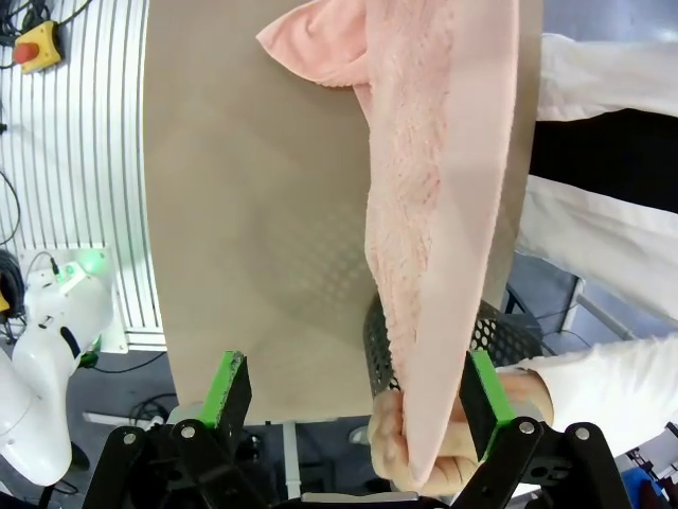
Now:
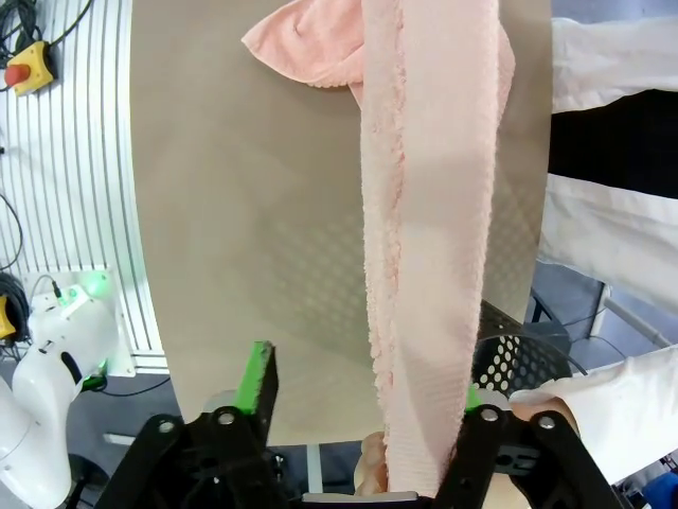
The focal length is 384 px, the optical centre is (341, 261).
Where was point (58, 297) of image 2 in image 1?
[56, 274]
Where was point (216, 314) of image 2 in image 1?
[216, 293]
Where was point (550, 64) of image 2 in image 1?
[537, 75]
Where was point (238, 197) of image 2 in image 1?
[244, 184]
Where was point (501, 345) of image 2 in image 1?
[478, 330]
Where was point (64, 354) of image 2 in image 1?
[63, 329]
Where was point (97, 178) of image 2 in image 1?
[100, 159]
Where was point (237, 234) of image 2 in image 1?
[241, 218]
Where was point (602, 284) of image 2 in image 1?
[575, 279]
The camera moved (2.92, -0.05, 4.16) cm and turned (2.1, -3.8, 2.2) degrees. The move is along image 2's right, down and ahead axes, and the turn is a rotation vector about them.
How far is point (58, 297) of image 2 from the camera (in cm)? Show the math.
Match in image 1: (56, 274)
Lens distortion: too large to triangulate
Depth: about 58.3 cm
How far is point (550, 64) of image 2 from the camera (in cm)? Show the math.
Match in image 1: (537, 75)
Lens distortion: too large to triangulate
Depth: about 45.7 cm
